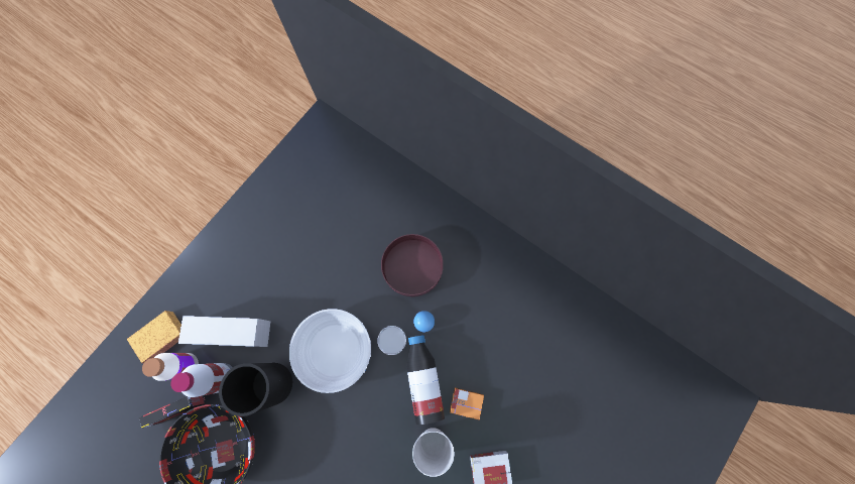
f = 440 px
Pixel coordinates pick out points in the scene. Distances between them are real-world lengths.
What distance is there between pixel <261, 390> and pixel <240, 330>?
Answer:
12.8 cm
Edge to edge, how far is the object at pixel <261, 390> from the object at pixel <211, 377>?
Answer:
3.2 cm
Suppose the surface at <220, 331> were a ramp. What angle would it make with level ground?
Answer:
0 deg
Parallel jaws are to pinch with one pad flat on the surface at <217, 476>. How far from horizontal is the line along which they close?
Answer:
49 deg
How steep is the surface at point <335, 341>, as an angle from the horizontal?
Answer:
0 deg
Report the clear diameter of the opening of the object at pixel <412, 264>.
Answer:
11.7 cm
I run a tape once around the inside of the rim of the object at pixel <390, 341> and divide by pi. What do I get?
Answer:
5.3 cm
